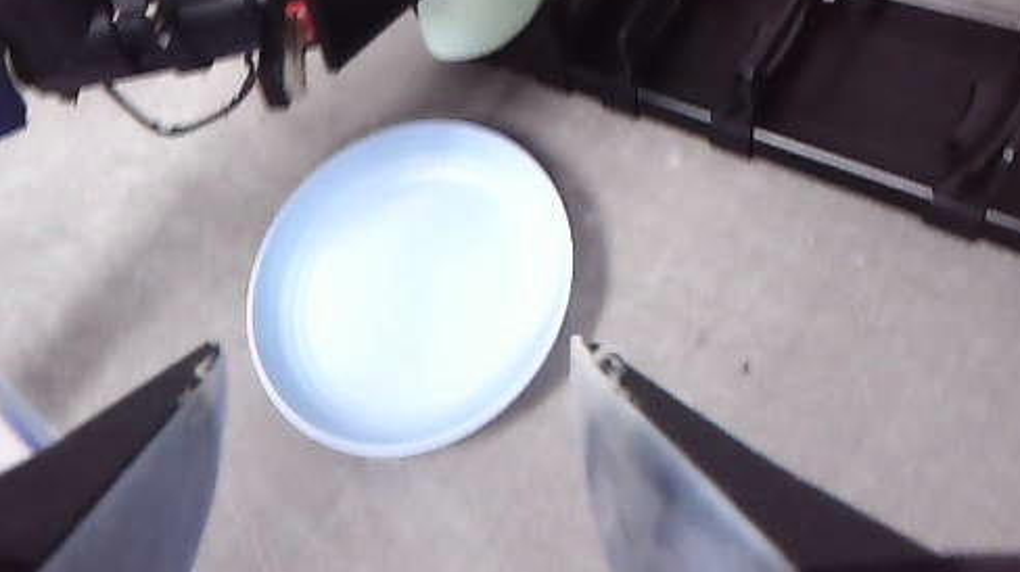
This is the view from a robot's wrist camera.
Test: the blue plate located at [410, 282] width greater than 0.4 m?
No
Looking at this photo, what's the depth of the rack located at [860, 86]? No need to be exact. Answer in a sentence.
The distance from the camera to the rack located at [860, 86] is 0.49 m.
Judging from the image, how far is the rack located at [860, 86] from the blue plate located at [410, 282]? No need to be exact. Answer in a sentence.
The Euclidean distance from the rack located at [860, 86] to the blue plate located at [410, 282] measures 0.27 m.
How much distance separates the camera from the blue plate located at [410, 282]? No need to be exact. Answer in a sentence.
The blue plate located at [410, 282] has a depth from the camera of 0.55 m.
